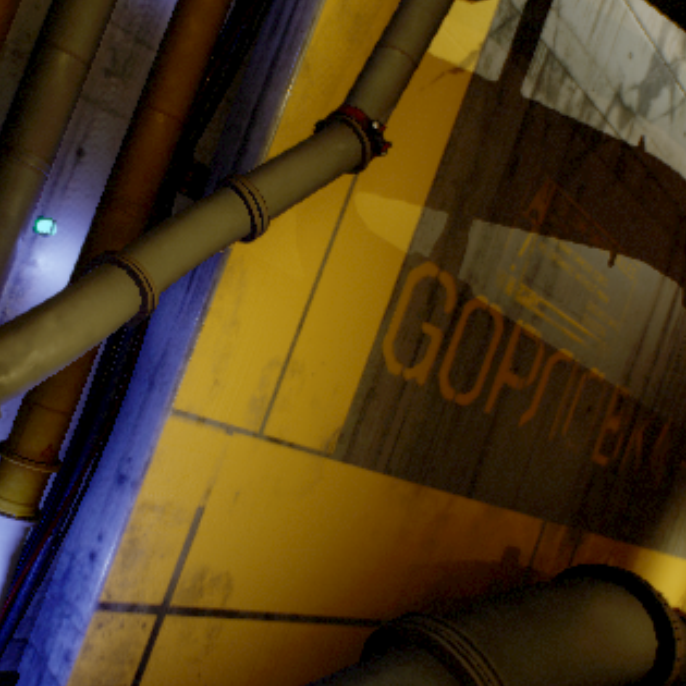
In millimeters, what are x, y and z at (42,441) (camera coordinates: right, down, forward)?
(-1407, 457, 3068)

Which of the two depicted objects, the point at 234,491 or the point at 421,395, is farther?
the point at 421,395

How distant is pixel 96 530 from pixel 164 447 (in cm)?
60

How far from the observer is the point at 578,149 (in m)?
5.79

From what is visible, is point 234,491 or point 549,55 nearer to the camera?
point 234,491

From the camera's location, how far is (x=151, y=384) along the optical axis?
364 cm

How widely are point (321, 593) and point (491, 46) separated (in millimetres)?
3768

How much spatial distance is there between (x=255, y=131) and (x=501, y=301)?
255 centimetres

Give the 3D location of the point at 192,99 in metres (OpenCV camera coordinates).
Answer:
(-0.75, -1.19, 3.29)

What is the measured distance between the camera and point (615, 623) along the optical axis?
508 cm

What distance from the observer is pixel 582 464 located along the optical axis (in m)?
7.04

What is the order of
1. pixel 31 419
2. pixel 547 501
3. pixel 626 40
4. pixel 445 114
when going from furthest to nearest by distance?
pixel 547 501, pixel 626 40, pixel 445 114, pixel 31 419

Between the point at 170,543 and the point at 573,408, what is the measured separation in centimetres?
420

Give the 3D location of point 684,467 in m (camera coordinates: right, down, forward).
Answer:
(3.83, 1.42, 8.93)

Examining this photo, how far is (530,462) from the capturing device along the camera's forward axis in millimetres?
6320

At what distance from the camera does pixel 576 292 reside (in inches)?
246

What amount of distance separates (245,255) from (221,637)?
2262mm

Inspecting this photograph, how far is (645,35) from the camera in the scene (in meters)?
6.17

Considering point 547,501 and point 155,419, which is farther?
point 547,501

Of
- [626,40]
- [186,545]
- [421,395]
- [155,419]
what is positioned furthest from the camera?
[626,40]

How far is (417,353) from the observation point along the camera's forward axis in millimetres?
4887

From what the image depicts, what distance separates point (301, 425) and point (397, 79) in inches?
79.2

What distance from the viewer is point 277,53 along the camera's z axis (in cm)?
378
